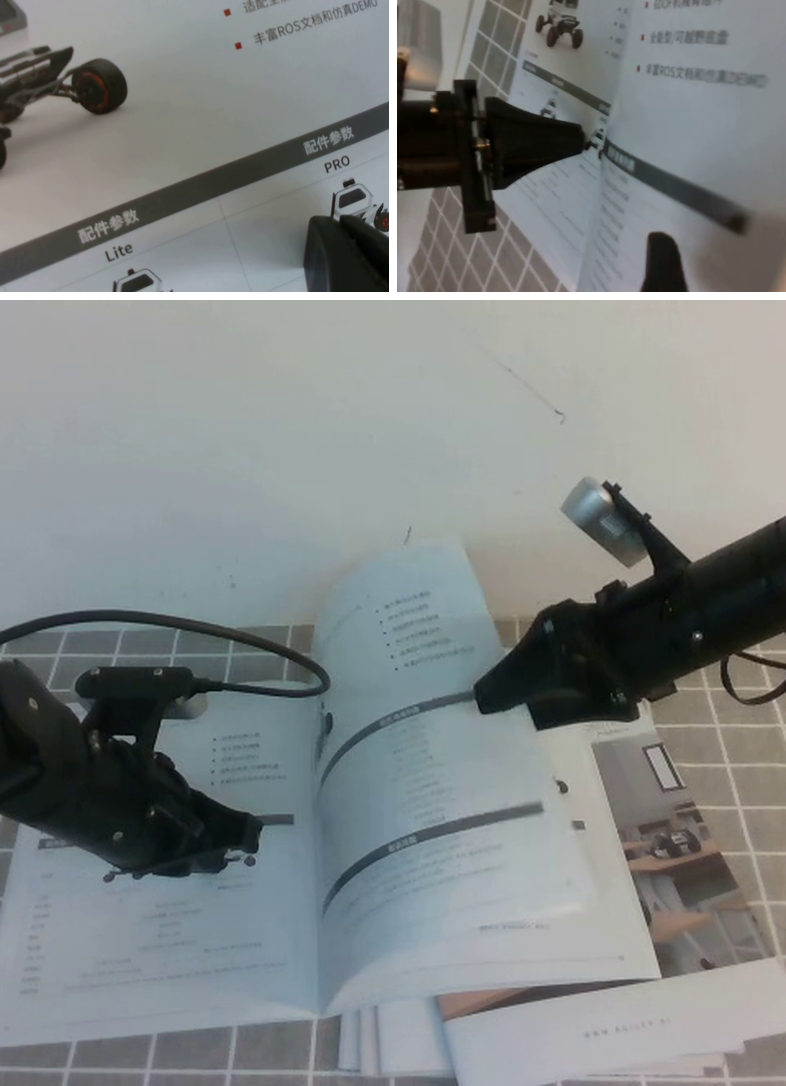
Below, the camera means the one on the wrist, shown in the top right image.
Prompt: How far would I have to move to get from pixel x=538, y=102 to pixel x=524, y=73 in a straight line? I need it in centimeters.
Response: 4.0 centimeters

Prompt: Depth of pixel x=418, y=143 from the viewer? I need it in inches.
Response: 10.1 inches

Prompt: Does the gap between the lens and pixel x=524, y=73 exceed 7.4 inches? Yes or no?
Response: yes

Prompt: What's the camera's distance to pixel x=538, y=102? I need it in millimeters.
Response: 380 millimeters

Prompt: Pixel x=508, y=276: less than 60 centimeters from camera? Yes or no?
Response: yes

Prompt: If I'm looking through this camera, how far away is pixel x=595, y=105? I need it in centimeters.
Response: 31.8 centimeters

